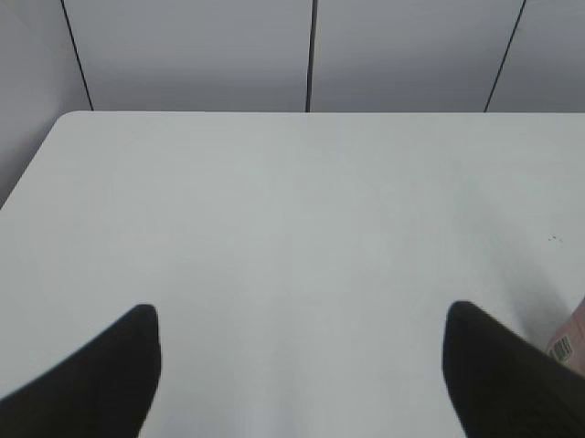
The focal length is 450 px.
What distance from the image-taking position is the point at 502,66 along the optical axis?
2.713 ft

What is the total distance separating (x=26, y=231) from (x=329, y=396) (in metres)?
0.40

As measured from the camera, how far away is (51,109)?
73.4 centimetres

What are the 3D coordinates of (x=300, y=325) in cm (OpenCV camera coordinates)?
(0.8, 12.1, 44.9)

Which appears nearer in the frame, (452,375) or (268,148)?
(452,375)

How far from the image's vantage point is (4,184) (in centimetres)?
63.5

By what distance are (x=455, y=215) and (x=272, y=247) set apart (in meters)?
0.24

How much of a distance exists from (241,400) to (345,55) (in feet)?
2.02

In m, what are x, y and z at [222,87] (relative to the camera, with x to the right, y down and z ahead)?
(-0.129, -0.217, 0.834)

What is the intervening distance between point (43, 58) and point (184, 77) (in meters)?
0.22

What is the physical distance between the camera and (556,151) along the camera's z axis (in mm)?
702

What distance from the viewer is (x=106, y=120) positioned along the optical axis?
72.6cm

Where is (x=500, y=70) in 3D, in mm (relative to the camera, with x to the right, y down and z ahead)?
(381, -245, 832)

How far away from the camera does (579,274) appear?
51.5 cm

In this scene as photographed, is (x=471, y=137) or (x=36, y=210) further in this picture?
(x=471, y=137)

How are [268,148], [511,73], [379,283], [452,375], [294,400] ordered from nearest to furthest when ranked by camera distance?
[452,375] → [294,400] → [379,283] → [268,148] → [511,73]

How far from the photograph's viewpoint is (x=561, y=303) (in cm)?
48.2

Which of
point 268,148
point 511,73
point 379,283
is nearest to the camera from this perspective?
point 379,283

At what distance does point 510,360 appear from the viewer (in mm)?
87

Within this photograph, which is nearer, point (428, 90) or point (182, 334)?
point (182, 334)

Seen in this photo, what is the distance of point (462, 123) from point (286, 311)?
482 mm

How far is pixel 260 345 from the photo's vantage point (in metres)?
0.43

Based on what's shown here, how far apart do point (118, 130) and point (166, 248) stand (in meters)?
0.28
